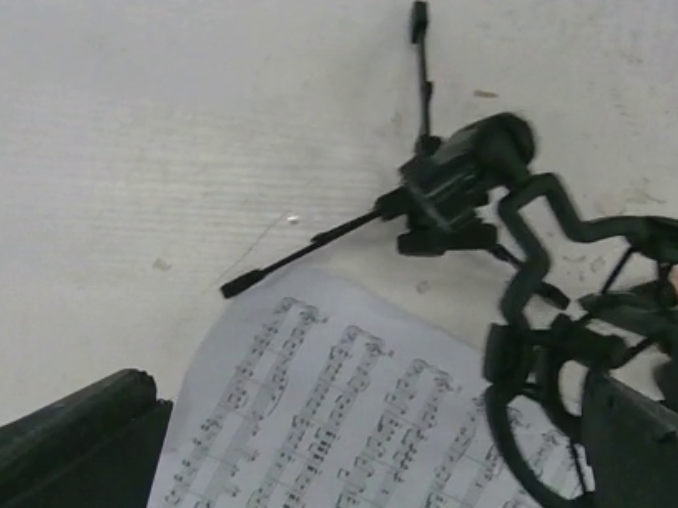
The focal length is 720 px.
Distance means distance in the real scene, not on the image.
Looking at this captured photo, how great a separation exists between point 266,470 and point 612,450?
0.285 metres

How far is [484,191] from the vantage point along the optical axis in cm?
19.5

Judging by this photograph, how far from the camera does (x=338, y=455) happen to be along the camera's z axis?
38.5 centimetres

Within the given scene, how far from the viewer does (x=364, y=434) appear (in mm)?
385

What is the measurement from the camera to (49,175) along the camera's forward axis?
380mm

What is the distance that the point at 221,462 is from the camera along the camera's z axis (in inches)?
15.02

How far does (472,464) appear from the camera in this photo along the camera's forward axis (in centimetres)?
38.8

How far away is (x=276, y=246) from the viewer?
38.6 centimetres

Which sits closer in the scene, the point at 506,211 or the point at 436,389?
the point at 506,211

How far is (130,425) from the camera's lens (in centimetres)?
13.2

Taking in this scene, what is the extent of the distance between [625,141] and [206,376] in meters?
0.263

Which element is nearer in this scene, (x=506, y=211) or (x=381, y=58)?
(x=506, y=211)

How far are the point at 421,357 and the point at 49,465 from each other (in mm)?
299

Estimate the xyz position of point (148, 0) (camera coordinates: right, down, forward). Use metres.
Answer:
(-0.096, -0.129, 0.385)

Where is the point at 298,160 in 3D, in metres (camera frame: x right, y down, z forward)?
(-0.021, -0.049, 0.387)

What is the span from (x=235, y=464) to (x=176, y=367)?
6.0 cm

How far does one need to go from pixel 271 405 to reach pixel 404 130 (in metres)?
0.164

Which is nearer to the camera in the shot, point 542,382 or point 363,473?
point 542,382

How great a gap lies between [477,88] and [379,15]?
65mm

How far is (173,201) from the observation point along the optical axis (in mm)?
383

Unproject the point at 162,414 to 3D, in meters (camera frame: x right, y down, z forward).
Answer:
(-0.037, 0.034, 0.152)
